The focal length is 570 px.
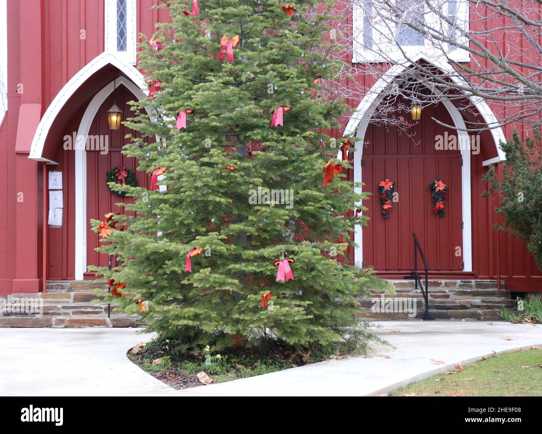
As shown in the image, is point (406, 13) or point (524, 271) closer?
point (406, 13)

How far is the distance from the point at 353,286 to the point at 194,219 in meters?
1.83

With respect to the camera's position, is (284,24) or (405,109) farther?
(405,109)

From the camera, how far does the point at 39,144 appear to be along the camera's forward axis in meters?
9.79

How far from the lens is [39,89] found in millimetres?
9977

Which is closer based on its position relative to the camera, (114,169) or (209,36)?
(209,36)

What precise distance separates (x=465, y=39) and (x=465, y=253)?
376 centimetres

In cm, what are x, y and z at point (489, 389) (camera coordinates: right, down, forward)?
(188, 149, 490)

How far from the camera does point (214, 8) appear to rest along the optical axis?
6363 millimetres

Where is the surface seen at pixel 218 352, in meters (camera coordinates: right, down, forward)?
(-0.58, 1.49, 6.24)

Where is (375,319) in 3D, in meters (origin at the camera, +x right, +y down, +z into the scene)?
(1.72, 1.68, 9.35)

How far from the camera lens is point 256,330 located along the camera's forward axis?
617 centimetres

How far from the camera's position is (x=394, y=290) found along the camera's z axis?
20.6ft

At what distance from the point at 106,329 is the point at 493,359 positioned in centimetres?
578

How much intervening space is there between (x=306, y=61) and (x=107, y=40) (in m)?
4.98

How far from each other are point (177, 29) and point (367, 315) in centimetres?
394

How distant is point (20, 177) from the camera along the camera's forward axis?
9984 mm

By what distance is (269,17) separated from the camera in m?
6.39

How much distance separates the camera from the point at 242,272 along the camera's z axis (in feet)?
20.2
